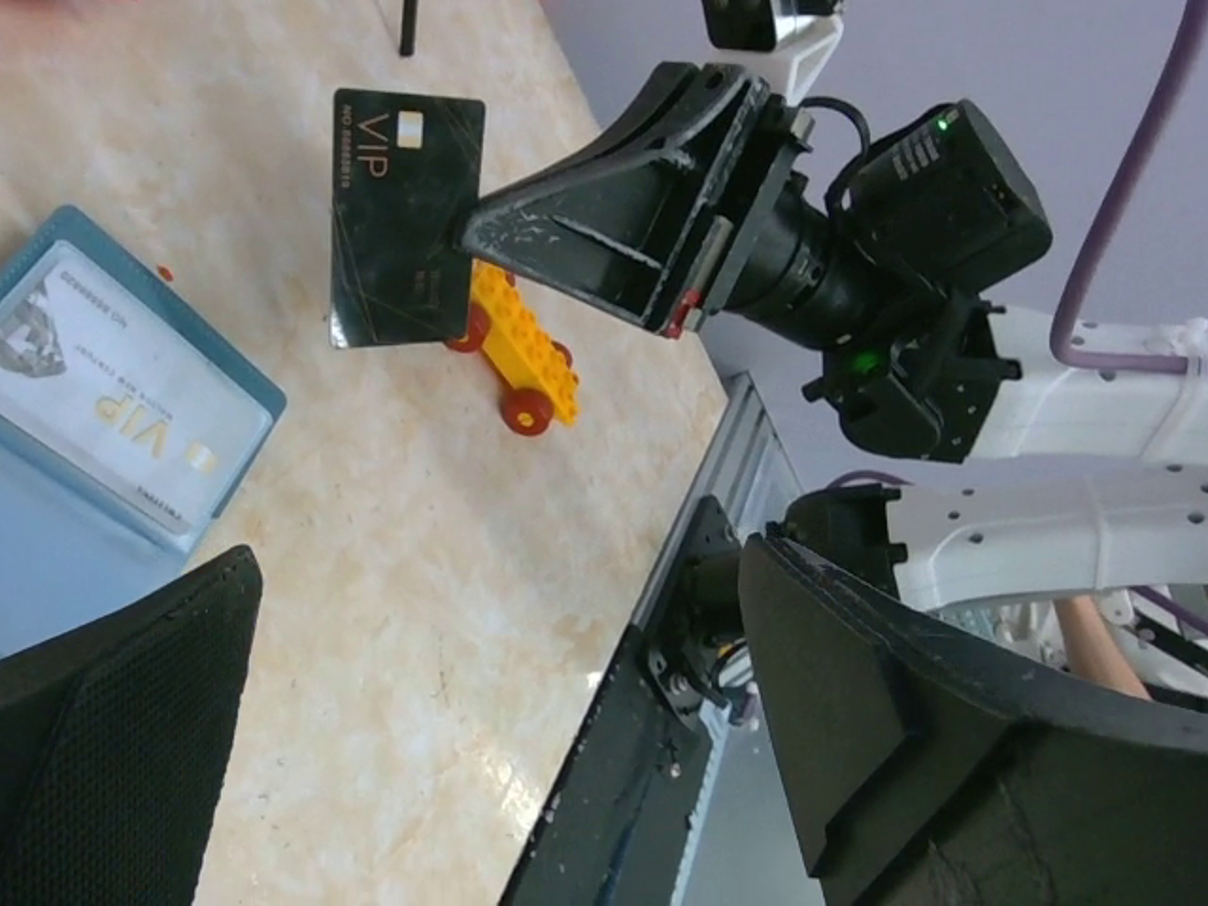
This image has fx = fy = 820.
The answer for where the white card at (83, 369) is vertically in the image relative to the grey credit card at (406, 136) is down.
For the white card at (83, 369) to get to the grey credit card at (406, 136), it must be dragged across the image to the right.
